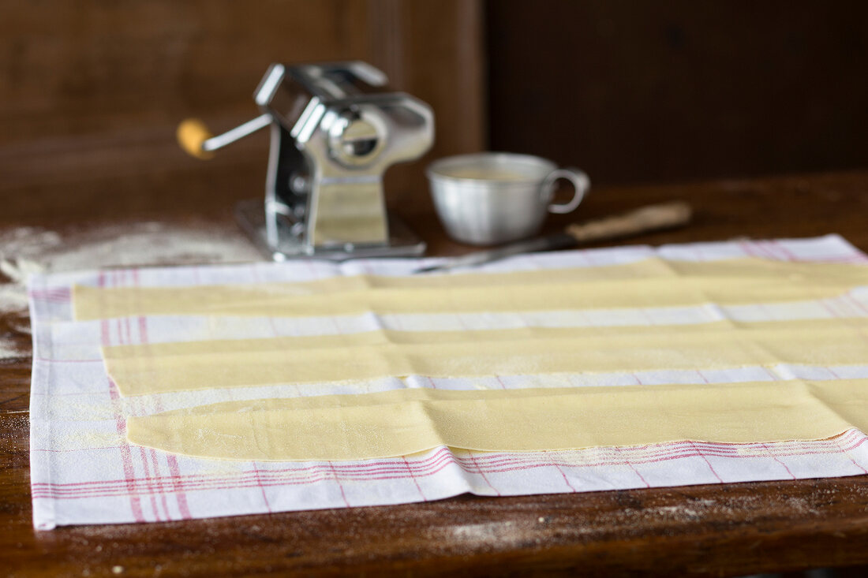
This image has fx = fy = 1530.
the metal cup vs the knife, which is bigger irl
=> The knife.
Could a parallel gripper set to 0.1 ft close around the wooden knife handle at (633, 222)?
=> Yes.
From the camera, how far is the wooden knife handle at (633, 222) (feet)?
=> 4 ft.
